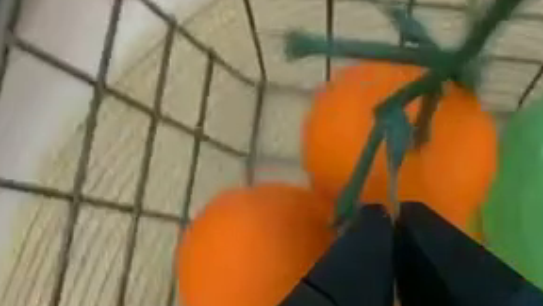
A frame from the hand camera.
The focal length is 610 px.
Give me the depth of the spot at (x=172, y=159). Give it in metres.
0.252 metres
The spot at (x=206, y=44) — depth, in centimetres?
26.0 centimetres
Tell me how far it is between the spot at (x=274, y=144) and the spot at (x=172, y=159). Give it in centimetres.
4.1 centimetres
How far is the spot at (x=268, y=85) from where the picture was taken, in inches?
10.0 inches
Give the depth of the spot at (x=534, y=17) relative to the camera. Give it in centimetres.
23.3 centimetres
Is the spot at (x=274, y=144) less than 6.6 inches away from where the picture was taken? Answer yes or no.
no
